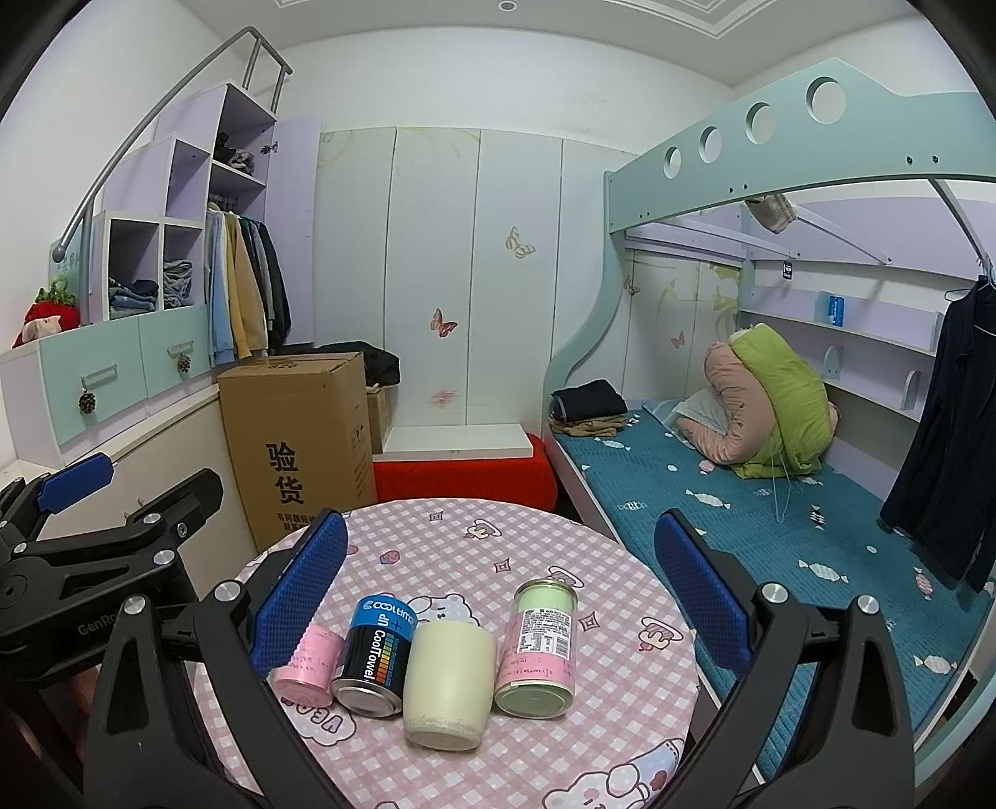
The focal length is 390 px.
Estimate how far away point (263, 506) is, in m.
1.115
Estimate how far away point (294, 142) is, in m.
1.274
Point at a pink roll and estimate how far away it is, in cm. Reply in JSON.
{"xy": [302, 681], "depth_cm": 22.9}
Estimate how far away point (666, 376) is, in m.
1.921
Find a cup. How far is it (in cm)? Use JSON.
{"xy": [451, 664], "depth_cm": 25.3}
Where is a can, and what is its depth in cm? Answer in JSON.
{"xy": [368, 684], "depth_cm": 23.1}
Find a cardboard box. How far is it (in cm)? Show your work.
Location: (381, 400)
Opposite edges: (381, 388), (381, 452)
Size in pixels = 452 - 388 = 64 px
Real size: about 26.7 cm
Depth = focal length * real size / size in pixels = 390 * 26.7 / 64 = 162.7 cm
